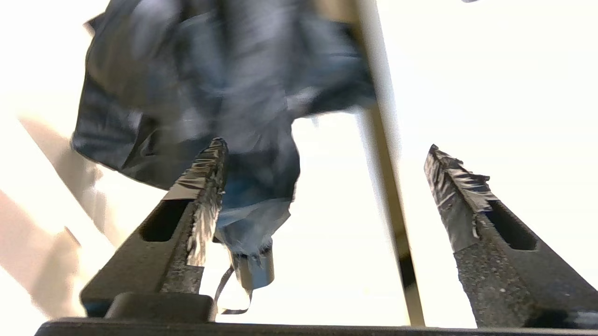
**Say the depth of the surface at (545, 35). Answer in cm. Leave out the unit.**
18.6

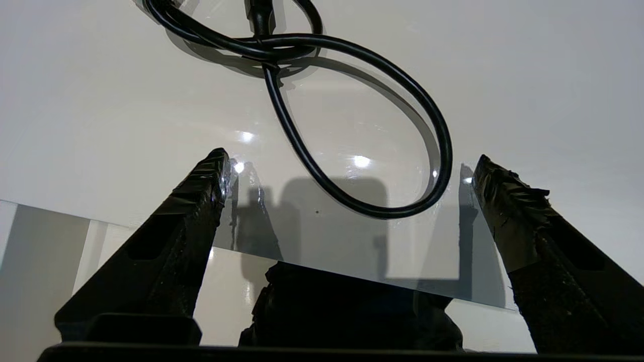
**Say the depth of the surface at (367, 119). Answer in cm. Leave out the unit.**
13.4

